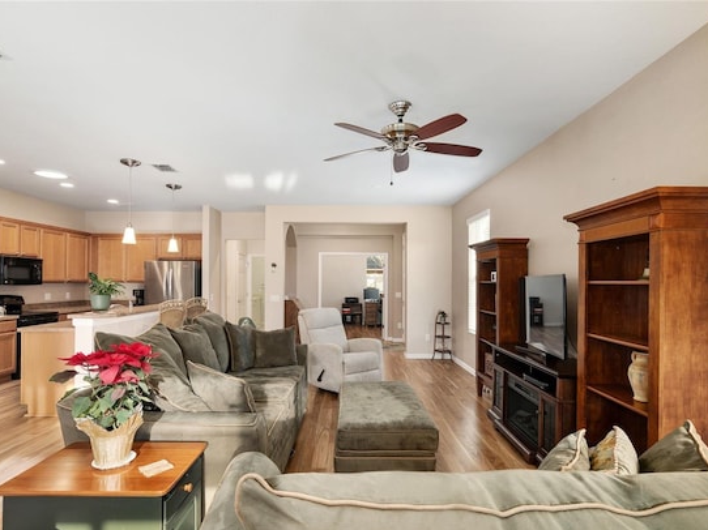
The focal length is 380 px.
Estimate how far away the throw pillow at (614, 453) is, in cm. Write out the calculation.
Edge pixels: (588, 453), (637, 453)
Physical span ≈ 14.1 cm
Apparent span = 637 - 588 = 49 px
Depth = focal length · physical span / apparent span = 380 · 14.1 / 49 = 109.3 cm
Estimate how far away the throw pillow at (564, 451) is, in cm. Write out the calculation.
Edge pixels: (538, 466), (590, 466)
Physical span ≈ 15.3 cm
Apparent span = 590 - 538 = 52 px
Depth = focal length · physical span / apparent span = 380 · 15.3 / 52 = 111.8 cm
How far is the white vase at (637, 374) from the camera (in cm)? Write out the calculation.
Edge pixels: (638, 351), (637, 401)
Physical span ≈ 27.4 cm
Apparent span = √((638 - 637)² + (401 - 351)²) = 50 px
Depth = focal length · physical span / apparent span = 380 · 27.4 / 50 = 208.2 cm
